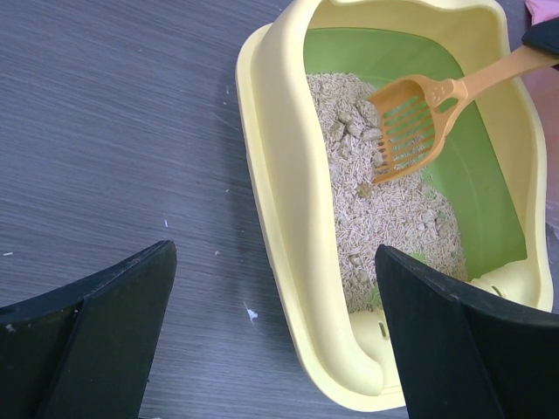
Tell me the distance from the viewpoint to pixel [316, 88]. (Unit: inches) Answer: Around 15.6 in.
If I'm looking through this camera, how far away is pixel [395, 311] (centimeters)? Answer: Depth: 12.3 cm.
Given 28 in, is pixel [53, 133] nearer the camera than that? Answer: yes
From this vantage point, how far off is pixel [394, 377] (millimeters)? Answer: I'd say 260 mm.
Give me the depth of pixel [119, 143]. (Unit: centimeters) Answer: It's roughly 33.4 cm from the lens.
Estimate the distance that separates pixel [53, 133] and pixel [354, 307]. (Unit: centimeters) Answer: 34.1 cm or so.
